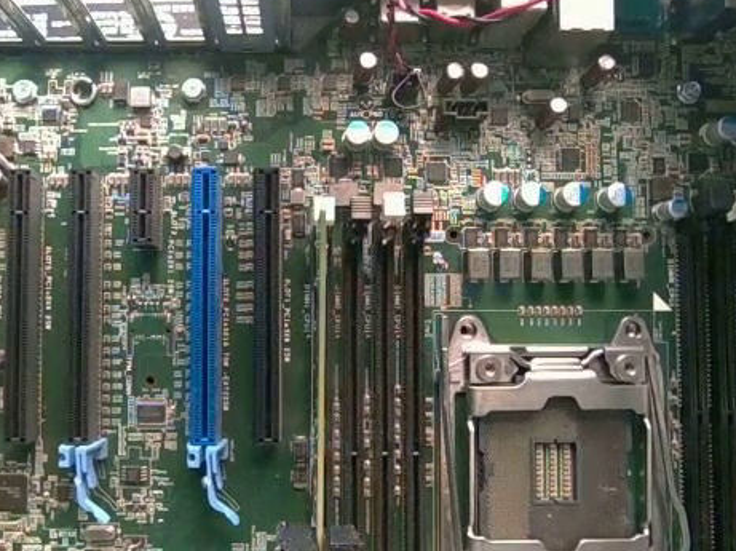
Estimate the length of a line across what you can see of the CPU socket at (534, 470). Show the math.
True size ~ 7.1 cm
Edge pixels: (446, 470), (657, 472)
Apparent size = sqrt((657 - 446)**2 + (472 - 470)**2) = 211 px
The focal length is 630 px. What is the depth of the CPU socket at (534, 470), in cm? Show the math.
Depth = focal length * true size / apparent size = 630 * 7.1 / 211 = 21.2 cm
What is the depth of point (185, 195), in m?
0.216
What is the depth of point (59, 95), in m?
0.218
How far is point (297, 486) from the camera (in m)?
0.212
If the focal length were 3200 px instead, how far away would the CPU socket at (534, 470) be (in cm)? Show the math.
Depth = focal length * true size / apparent size = 3200 * 7.1 / 211 = 107.7 cm
